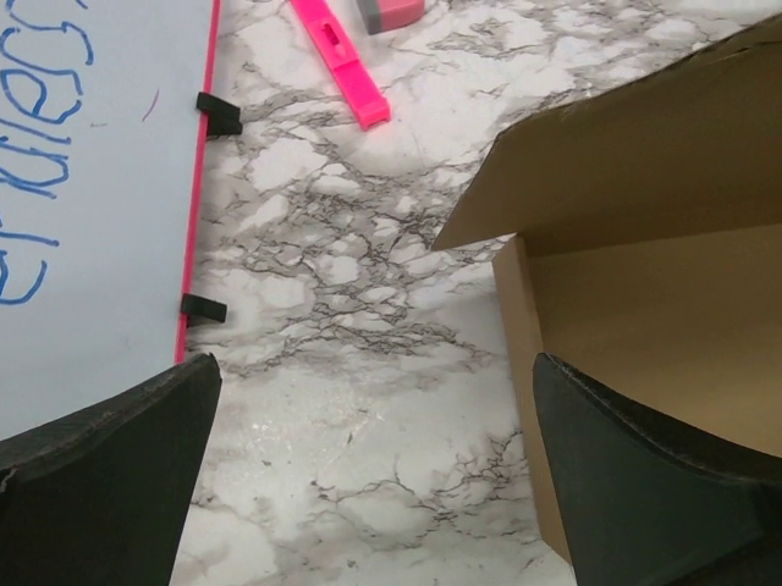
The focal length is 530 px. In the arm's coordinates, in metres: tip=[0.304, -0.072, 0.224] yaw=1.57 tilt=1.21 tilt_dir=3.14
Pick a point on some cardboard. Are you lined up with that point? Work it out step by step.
Cardboard: at (698, 198)
Spot straight below the gripper: (384, 435)
Offset right in the picture ~ 0.165 m
Offset up in the picture ~ 0.108 m
Picture right, in the arm's axes = (cos(yaw), sin(yaw)) = (cos(1.57), sin(1.57)) = (0.001, 1.000)
Picture up, in the arm's axes = (-sin(yaw), cos(yaw)) = (-1.000, 0.001)
Move = offset right * picture right + offset up * picture up = 0.165 * (0.001, 1.000) + 0.108 * (-1.000, 0.001) = (-0.108, 0.165) m
Goal = tip + move = (0.304, -0.072) + (-0.108, 0.165) = (0.196, 0.093) m
Length of the move = sqrt((-0.108)**2 + 0.165**2) = 0.197 m
Lined up (within 0.02 m)? 0.197 >= 0.02, so no
